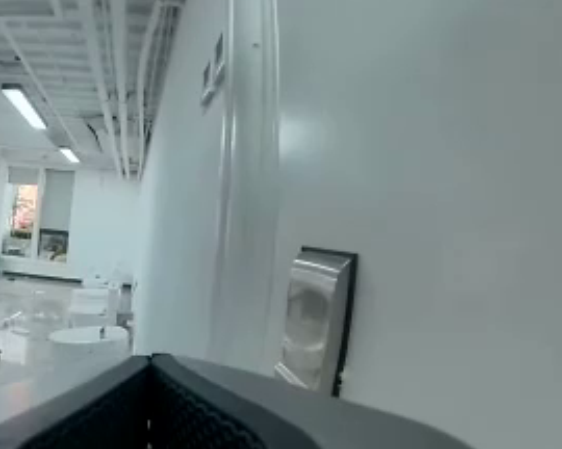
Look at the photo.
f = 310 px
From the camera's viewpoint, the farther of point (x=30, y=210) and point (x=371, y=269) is point (x=30, y=210).
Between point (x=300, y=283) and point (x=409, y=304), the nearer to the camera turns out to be point (x=409, y=304).
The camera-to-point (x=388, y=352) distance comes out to 8 inches.
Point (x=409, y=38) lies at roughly 7 inches from the camera.
